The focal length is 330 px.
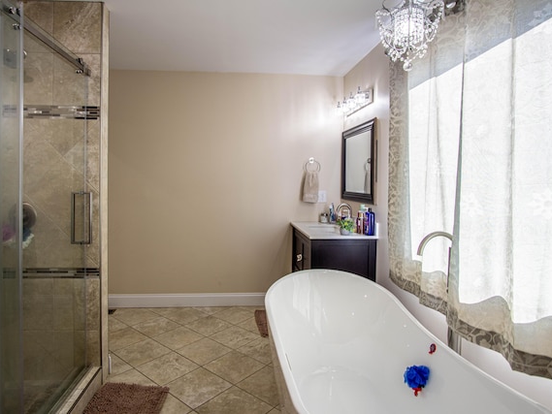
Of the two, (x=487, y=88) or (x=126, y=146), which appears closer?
(x=487, y=88)

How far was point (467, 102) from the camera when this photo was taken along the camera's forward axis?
1.42m

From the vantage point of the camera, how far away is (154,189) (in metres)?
3.35

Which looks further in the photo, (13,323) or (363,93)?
(363,93)

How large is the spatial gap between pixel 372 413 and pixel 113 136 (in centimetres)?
320

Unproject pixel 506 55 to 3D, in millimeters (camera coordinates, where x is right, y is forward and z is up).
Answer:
(852, 1260, 560)

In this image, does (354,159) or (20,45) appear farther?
(354,159)

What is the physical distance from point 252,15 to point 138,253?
247 centimetres

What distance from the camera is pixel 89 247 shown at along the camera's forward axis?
2.08 metres

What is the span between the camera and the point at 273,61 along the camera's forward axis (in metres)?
3.09

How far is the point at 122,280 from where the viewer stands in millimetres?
3376

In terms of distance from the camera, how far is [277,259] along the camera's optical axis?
352cm

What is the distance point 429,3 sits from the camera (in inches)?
59.1

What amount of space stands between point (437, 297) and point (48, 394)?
2066 mm

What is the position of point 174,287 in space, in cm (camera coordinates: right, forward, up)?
(-108, 344, -85)

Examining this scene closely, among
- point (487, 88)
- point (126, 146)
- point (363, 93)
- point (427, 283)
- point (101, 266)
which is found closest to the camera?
point (487, 88)

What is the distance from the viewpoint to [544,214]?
43.8 inches

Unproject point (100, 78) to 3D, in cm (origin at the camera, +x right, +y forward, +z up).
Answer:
(-113, 207, 83)

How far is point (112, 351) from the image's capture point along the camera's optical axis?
253cm

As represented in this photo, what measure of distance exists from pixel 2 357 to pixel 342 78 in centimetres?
346

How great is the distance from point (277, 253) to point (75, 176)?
2.09 metres

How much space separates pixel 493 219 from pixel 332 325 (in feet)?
4.14

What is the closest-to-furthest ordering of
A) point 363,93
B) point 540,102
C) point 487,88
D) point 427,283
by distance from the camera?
point 540,102, point 487,88, point 427,283, point 363,93
